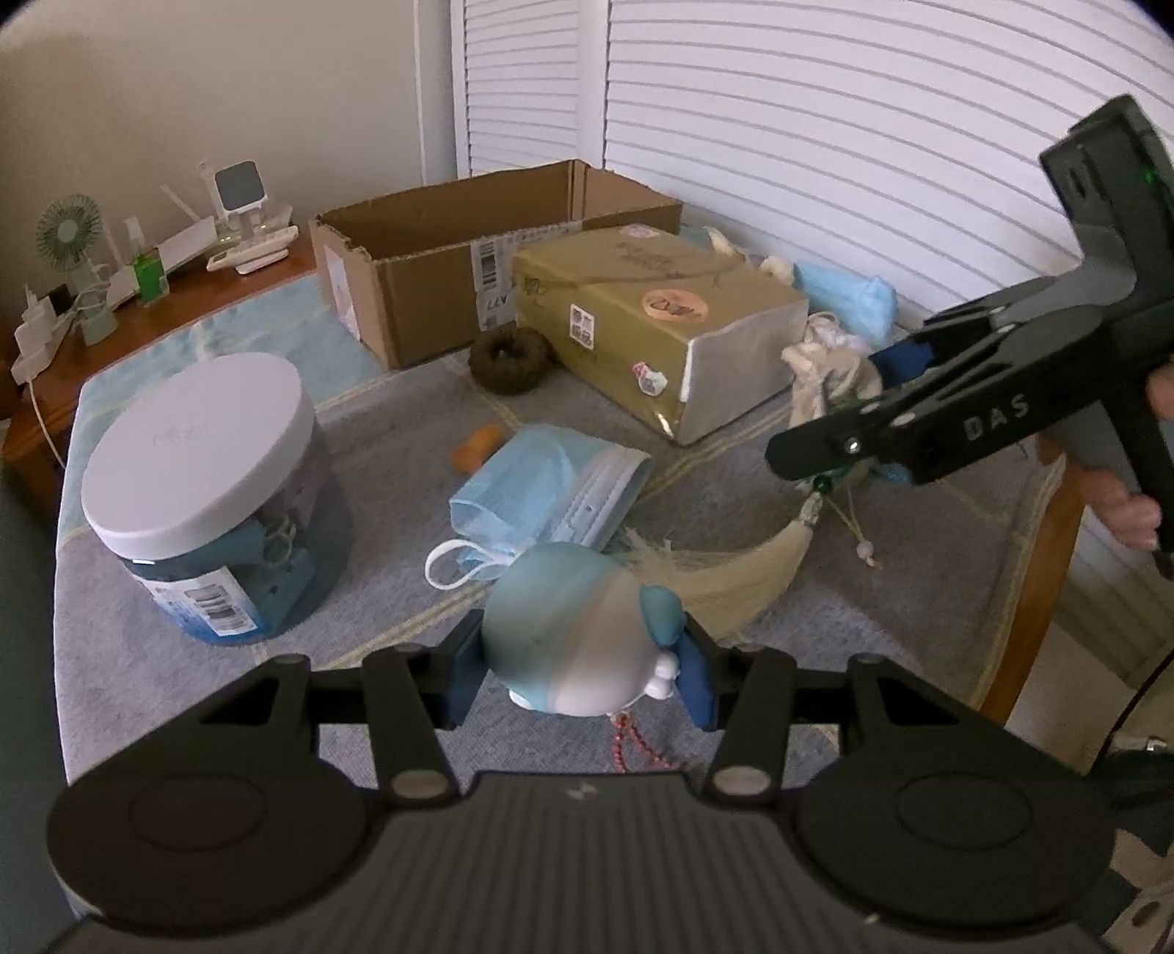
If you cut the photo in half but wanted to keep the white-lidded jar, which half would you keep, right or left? Left.
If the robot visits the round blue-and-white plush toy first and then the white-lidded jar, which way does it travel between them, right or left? Left.
